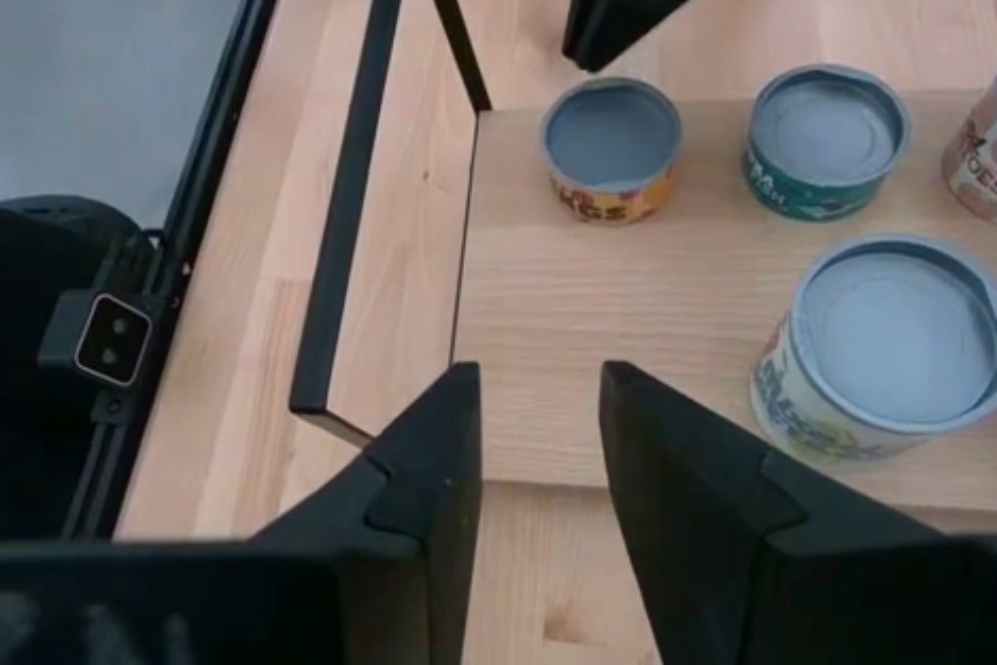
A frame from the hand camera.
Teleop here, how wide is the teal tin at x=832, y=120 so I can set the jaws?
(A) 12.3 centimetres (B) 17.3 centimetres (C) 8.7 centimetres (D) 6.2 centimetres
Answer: (D)
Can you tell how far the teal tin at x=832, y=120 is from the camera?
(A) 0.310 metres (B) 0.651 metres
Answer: (A)
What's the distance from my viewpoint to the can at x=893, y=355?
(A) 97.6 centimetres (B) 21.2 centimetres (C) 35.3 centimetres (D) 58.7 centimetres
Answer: (B)
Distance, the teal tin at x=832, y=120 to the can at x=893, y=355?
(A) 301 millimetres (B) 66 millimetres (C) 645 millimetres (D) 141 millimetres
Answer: (D)
